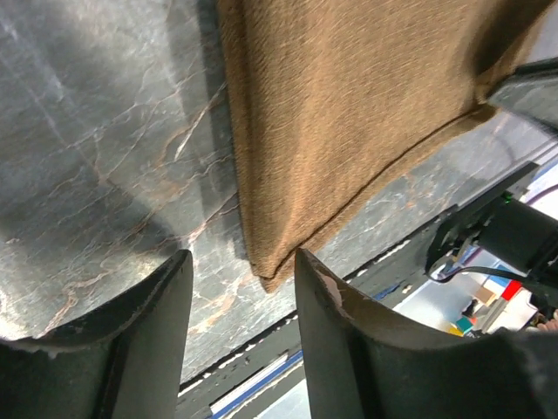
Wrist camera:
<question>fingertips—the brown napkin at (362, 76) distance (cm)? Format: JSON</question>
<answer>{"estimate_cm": 8.9}</answer>
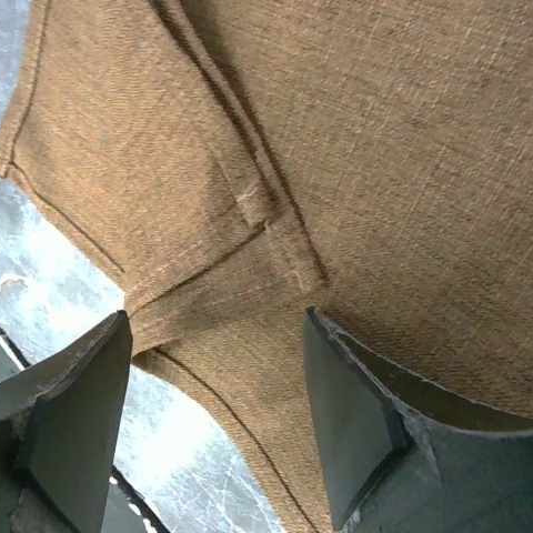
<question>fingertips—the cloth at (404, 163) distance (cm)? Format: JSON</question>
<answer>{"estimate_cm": 7.1}</answer>
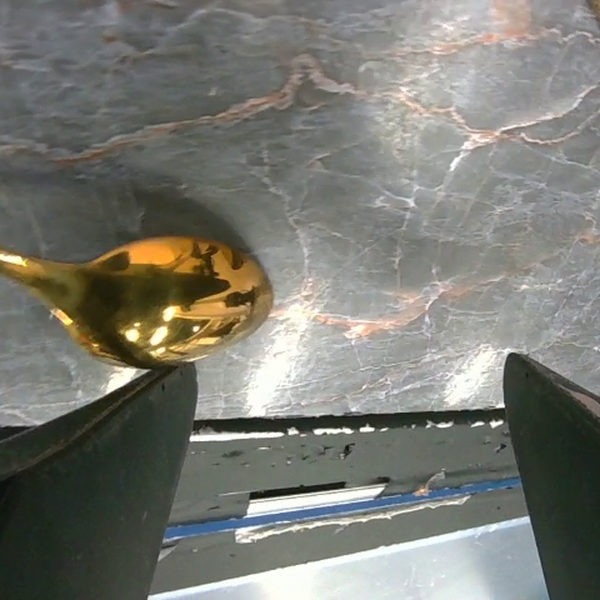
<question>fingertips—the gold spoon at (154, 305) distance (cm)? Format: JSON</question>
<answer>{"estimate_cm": 5.6}</answer>
